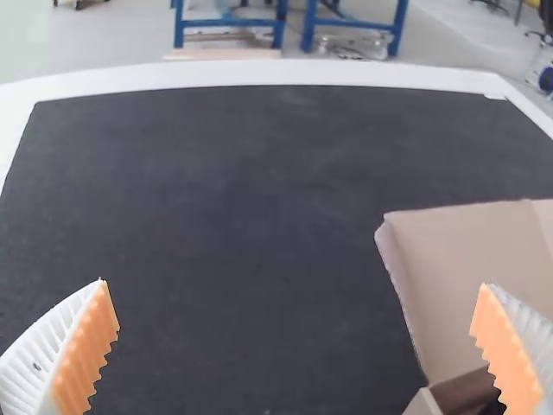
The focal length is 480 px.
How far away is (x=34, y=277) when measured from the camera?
1.367 ft

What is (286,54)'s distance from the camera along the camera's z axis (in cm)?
296.1

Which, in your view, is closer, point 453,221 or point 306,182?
point 453,221

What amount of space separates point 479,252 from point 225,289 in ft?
0.777

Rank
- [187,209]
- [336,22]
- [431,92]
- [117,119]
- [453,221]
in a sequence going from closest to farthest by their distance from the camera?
[453,221]
[187,209]
[117,119]
[431,92]
[336,22]

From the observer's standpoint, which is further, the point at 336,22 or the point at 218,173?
the point at 336,22

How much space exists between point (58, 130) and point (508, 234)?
2.043 ft

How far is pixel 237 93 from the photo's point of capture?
778mm

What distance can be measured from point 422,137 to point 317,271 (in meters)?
0.366

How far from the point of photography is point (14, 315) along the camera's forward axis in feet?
1.229

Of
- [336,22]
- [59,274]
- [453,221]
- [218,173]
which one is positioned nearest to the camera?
[453,221]

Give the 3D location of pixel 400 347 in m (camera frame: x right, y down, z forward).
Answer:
(0.095, 0.122, 0.419)

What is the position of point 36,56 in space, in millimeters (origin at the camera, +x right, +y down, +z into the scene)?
(-1910, -1166, 2791)

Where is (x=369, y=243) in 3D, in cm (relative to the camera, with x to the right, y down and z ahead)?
(7.9, 3.0, 52.7)

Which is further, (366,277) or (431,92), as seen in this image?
(431,92)

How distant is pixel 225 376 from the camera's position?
14.70 inches

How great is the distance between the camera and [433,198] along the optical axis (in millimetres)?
614

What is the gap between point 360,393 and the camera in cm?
37.5

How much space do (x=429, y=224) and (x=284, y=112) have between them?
0.450 meters

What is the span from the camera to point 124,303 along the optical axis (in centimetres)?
41.5

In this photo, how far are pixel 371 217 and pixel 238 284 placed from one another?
19.1 cm

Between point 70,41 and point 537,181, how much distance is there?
3.393 m

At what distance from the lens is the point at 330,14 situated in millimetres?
3727
